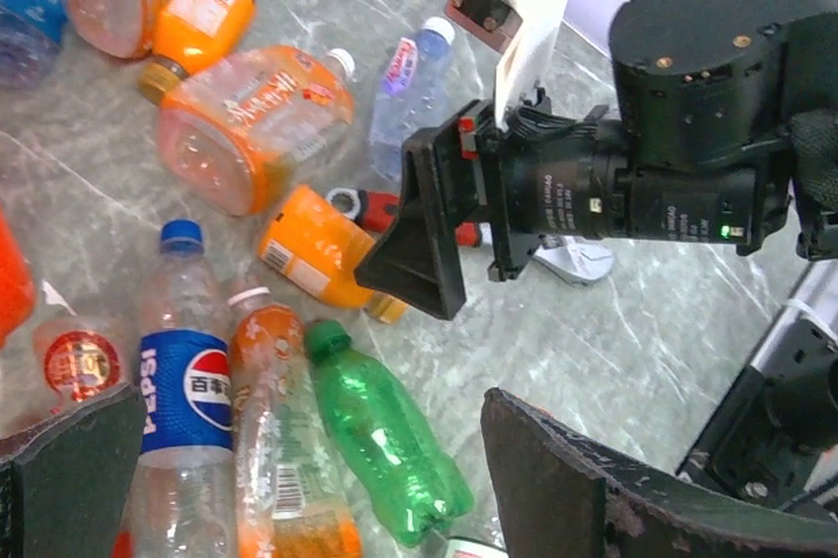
Someone faces the lens and wants the green bottle at pixel (406, 470). Starting from the Pepsi bottle at pixel (182, 513), which way should they reach, their right or left?
A) left
B) right
=> A
From the camera's view, does putting your hand on the left side of the Pepsi bottle at pixel (182, 513) and pushing move the Pepsi bottle at pixel (182, 513) toward the green bottle at pixel (406, 470)?
A) yes
B) no
=> A
